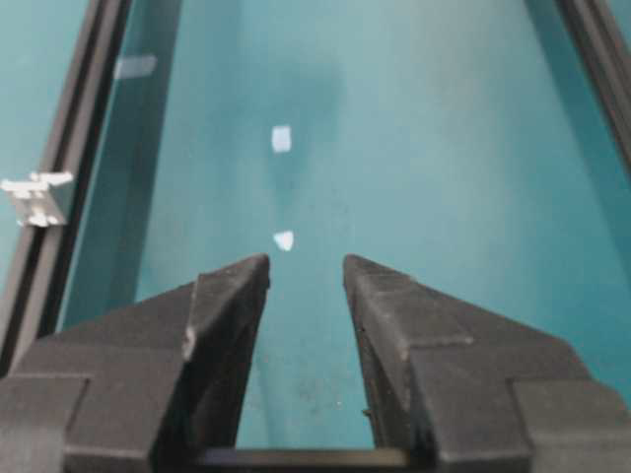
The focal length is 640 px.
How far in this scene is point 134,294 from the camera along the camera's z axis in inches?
12.51

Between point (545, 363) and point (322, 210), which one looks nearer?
point (545, 363)

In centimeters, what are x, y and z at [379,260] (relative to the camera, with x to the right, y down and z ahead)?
(3.5, 0.8, 33.0)

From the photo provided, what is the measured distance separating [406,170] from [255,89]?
0.111m

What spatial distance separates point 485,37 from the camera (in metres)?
0.431

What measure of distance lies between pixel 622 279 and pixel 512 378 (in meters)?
0.281

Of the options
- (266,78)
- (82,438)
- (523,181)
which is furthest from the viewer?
(266,78)

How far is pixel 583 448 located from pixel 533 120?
0.350m

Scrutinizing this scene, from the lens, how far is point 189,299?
10.5 centimetres

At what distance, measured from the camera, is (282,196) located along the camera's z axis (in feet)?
1.158

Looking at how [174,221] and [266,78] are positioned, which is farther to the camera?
[266,78]

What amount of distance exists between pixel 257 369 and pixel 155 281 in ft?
0.233

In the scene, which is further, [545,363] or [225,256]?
[225,256]

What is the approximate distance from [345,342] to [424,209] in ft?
0.301

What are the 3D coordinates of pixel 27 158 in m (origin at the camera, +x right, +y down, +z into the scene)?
(-0.162, -0.050, 0.365)

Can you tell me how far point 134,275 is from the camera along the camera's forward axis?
1.062ft

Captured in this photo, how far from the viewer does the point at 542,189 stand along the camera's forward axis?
358 mm

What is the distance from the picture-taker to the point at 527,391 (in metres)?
0.076

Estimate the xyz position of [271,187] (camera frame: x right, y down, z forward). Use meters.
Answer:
(-0.022, -0.032, 0.356)

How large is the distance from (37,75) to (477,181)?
0.914 feet

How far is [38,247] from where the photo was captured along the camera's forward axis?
0.293 meters

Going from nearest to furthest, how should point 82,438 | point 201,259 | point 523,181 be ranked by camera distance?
point 82,438, point 201,259, point 523,181

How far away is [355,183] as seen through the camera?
359mm
